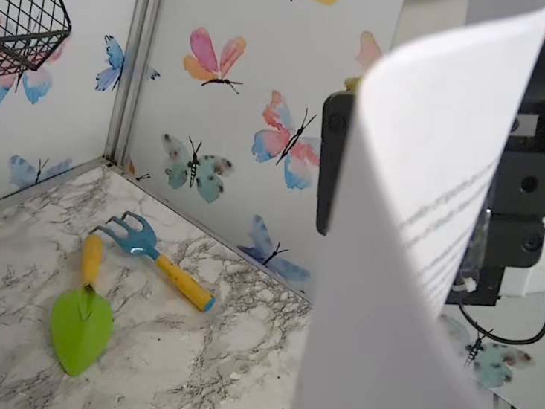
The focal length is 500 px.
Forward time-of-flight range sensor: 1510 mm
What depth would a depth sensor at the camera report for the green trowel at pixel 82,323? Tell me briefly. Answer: The green trowel at pixel 82,323 has a depth from the camera of 22.4 inches.
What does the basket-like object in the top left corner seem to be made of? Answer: Black wire, probably metal
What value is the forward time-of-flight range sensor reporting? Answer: 1510 mm
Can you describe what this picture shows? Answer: Two small gardening tools lie on a marble-patterned surface beside white panels decorated with colourful butterflies, with a blurry white sheet and black gripper parts on the right.
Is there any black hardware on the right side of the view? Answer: Yes, there are black parts on the right side.
